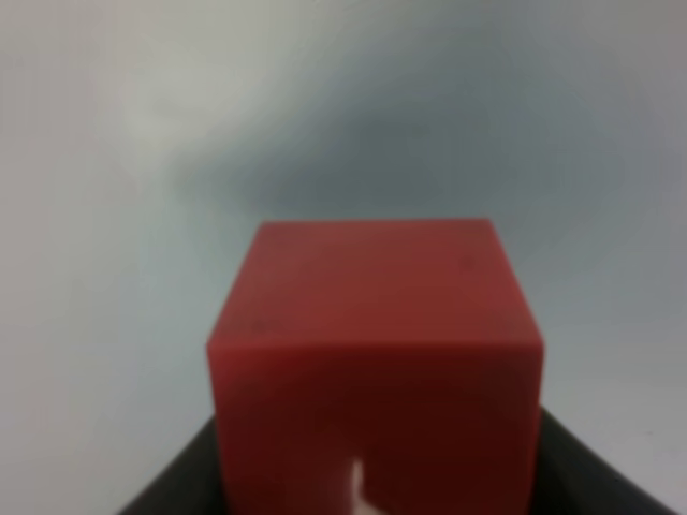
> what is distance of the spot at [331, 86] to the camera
about 18.5 cm
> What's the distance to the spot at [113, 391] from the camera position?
about 20.9 cm
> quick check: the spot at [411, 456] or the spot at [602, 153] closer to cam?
the spot at [411, 456]
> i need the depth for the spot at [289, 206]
about 19.3 cm
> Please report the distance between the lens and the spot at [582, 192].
about 19.5 cm
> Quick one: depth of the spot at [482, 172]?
about 19.2 cm
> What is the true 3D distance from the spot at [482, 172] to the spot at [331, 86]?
about 5.1 cm
